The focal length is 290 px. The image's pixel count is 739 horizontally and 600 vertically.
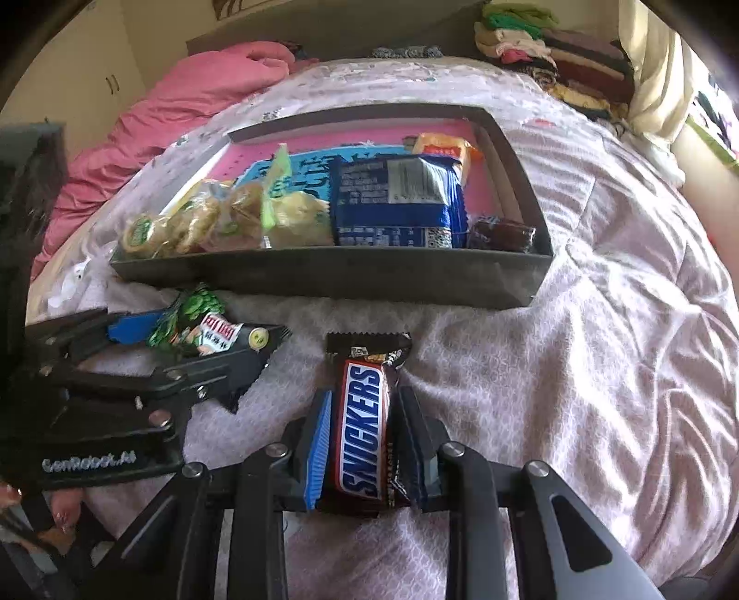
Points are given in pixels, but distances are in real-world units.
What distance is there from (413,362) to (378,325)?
2.6cm

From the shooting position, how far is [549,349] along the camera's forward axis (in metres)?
0.108

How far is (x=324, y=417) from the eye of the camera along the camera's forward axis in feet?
0.315

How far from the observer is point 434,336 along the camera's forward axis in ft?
0.421

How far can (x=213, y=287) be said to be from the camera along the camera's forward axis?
0.157 m

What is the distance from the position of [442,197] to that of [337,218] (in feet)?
0.164

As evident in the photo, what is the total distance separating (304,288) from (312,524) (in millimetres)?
113

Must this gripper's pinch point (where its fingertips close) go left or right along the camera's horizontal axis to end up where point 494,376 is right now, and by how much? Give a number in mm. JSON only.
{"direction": "right", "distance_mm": 54}

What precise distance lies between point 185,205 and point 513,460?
23.6 cm

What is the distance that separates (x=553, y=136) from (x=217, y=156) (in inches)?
16.14

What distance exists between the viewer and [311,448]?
0.076m

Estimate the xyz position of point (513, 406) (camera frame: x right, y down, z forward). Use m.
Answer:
(0.060, 0.034, 0.101)

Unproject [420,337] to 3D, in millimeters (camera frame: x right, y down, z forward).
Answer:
(25, 7, 130)

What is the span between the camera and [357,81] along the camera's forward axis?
481 mm

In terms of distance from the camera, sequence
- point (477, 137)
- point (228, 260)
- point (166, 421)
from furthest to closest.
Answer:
point (477, 137) > point (228, 260) > point (166, 421)

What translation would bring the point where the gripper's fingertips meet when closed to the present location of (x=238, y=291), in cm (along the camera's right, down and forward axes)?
(-7.7, -5.5, 2.7)

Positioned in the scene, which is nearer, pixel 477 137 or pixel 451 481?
pixel 451 481

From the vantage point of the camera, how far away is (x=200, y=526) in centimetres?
4.7

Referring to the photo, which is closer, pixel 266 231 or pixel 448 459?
pixel 448 459

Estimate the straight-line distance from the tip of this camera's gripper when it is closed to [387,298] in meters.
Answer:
0.051

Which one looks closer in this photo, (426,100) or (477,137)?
(477,137)

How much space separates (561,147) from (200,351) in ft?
1.231

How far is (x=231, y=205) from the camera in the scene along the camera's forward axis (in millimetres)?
153

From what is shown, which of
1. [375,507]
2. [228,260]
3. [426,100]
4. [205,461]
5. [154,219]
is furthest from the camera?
[426,100]

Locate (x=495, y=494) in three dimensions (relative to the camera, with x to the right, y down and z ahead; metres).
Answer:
(0.032, 0.042, 0.055)

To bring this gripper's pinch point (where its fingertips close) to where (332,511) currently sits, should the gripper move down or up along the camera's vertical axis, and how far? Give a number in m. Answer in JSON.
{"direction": "down", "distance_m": 0.034}

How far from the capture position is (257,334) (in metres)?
0.132
